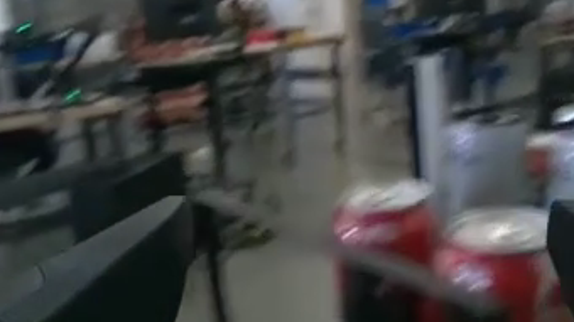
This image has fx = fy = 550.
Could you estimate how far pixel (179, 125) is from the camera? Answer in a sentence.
In this image, the depth of pixel (179, 125) is roughly 420.0 cm.
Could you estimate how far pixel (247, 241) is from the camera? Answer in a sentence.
In this image, the depth of pixel (247, 241) is roughly 306.9 cm.
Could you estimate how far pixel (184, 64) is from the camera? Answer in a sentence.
In this image, the depth of pixel (184, 64) is roughly 308.6 cm.
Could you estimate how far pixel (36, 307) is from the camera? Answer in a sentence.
In this image, the depth of pixel (36, 307) is roughly 6.6 cm.
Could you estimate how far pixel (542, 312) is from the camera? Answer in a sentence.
In this image, the depth of pixel (542, 312) is roughly 23.6 cm.
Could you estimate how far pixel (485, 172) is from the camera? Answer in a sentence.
In this image, the depth of pixel (485, 172) is roughly 34.6 cm.
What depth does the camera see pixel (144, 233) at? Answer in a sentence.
From where the picture was taken, pixel (144, 233) is about 8.8 cm away.
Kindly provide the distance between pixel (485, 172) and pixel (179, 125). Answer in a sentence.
Pixel (485, 172) and pixel (179, 125) are 397.5 cm apart.
